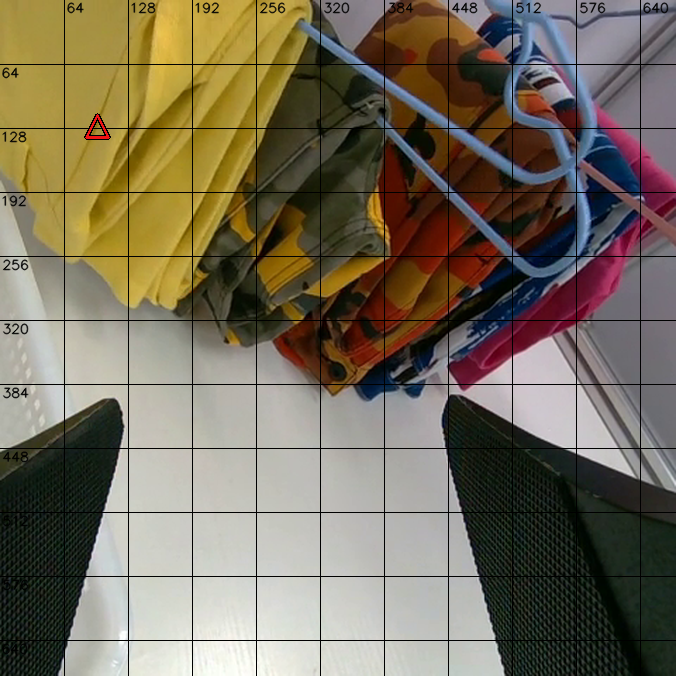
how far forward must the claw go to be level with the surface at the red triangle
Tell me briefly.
About 199 mm, forward only.
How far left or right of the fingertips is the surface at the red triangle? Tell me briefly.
100 mm to the left.
